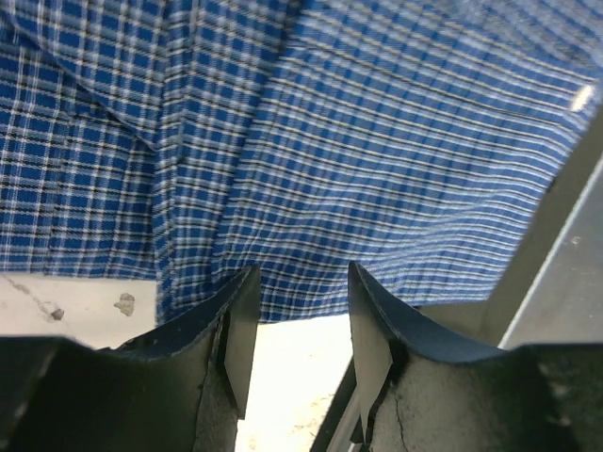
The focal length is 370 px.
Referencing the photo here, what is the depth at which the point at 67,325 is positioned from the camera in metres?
0.147

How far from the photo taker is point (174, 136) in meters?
0.121

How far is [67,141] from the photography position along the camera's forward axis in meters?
0.115

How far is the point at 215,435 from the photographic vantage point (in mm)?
78

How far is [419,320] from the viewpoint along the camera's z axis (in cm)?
8.9

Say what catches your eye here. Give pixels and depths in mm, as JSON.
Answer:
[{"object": "shirt", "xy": [377, 141], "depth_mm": 145}]

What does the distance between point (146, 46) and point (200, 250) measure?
0.069m

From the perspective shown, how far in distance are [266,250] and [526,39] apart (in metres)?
0.135

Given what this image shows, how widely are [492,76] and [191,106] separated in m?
0.117

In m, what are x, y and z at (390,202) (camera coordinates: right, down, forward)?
(0.036, -0.011, 0.160)

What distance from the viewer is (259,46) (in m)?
0.119

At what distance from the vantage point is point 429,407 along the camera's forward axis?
0.055m

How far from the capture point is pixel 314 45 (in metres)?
0.122

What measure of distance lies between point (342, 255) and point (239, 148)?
66 mm

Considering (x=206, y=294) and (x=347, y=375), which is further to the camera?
(x=347, y=375)

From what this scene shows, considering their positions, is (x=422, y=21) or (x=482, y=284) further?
(x=482, y=284)

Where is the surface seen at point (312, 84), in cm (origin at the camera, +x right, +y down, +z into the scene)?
(0.2, -5.0, 12.8)

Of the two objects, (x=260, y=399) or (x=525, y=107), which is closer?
(x=525, y=107)
